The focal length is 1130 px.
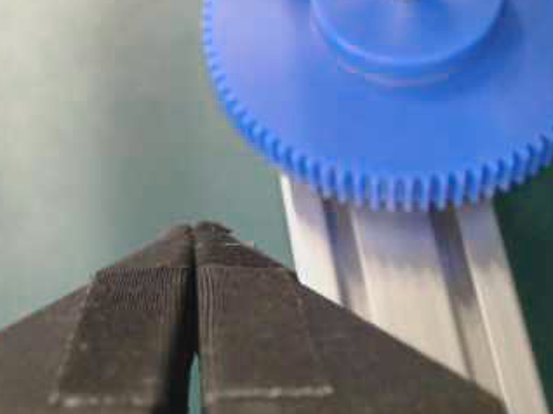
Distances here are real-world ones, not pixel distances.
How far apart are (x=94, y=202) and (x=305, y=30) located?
0.093 m

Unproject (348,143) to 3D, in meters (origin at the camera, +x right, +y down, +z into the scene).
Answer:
(0.020, -0.018, 0.316)

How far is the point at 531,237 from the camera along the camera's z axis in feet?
1.154

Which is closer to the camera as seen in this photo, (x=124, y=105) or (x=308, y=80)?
(x=308, y=80)

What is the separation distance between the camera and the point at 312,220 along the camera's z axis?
344mm

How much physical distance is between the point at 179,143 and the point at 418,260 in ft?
0.313

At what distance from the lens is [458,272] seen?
1.098ft

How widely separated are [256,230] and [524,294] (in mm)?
85

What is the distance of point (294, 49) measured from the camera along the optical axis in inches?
13.07

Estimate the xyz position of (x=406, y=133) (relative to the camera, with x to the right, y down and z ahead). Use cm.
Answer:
(3.6, -2.0, 31.6)

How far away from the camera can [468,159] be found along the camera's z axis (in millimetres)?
310

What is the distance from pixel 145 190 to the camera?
0.373 metres

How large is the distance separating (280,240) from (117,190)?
0.059 meters

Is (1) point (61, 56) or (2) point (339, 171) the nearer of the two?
(2) point (339, 171)

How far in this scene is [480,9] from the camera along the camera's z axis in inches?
12.64

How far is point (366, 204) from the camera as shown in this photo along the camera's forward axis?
1.046 ft

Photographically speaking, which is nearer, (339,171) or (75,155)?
(339,171)

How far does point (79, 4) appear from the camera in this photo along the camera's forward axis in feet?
1.355

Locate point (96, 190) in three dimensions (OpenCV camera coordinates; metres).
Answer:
(-0.060, -0.006, 0.375)

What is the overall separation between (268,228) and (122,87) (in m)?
0.077

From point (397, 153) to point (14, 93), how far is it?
0.153 meters
